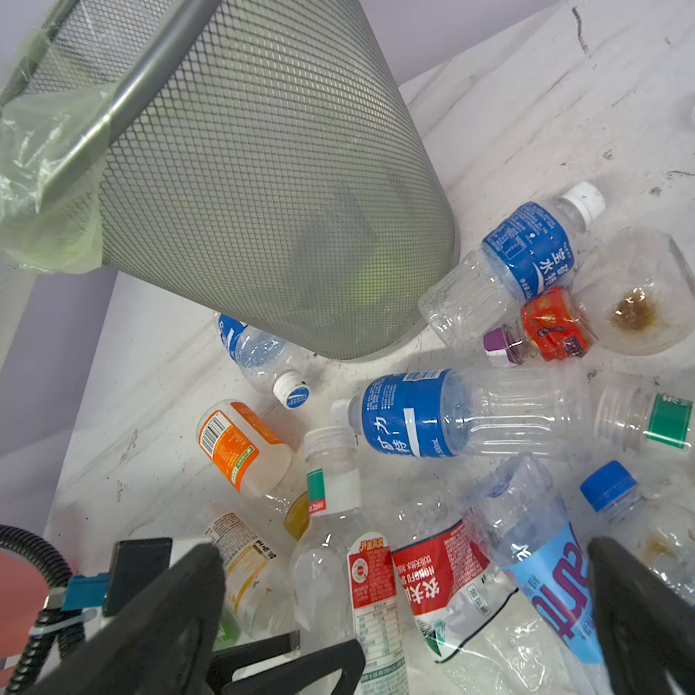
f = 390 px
Prompt: Out of the bin at x=241, y=180 and the held bottle at x=325, y=542, which is closer to where the gripper's fingertips are?
Response: bin

Prompt: Answer right or left: where is the bin at x=241, y=180 relative to the red-labelled crushed bottle at x=442, y=578 in the photo?
Response: left

Prompt: fingertips past the red-labelled crushed bottle at x=442, y=578 after moving the gripper 60 millimeters forward?
Response: no

Prompt: The red-labelled crushed bottle at x=442, y=578 is the goal: which vertical direction on screen gets the bin at x=241, y=180 there?
Response: down

